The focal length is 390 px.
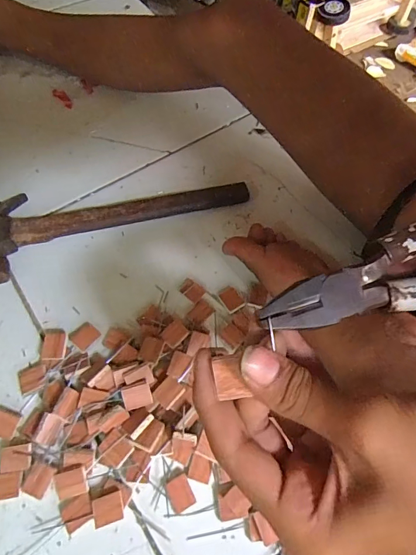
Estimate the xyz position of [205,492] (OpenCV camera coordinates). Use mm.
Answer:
(-1, 175, 349)

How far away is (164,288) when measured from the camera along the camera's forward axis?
0.430 m

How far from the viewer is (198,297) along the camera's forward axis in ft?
1.372

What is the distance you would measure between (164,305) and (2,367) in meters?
0.161

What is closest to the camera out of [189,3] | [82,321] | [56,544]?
[56,544]

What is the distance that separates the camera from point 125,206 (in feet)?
1.455

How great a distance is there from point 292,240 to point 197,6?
785 millimetres

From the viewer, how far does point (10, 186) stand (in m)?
0.479

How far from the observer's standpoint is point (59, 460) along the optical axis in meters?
0.349

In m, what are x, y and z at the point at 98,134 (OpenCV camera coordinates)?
(-0.150, -0.195, 0.518)

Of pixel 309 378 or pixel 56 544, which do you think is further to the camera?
pixel 56 544

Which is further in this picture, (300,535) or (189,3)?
(189,3)

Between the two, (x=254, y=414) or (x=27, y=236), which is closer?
(x=254, y=414)

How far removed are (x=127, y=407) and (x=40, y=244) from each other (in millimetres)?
204

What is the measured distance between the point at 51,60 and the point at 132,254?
357 mm

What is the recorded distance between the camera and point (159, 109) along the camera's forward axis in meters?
0.527

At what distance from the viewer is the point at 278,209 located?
18.60 inches

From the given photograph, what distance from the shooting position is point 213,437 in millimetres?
188

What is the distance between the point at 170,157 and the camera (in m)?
0.506

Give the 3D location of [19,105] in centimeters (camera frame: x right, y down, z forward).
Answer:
(-27.1, -24.8, 54.4)

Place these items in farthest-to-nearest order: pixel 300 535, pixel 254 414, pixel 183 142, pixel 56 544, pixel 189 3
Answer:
pixel 189 3 > pixel 183 142 > pixel 56 544 > pixel 254 414 > pixel 300 535

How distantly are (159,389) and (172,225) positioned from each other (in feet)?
0.599
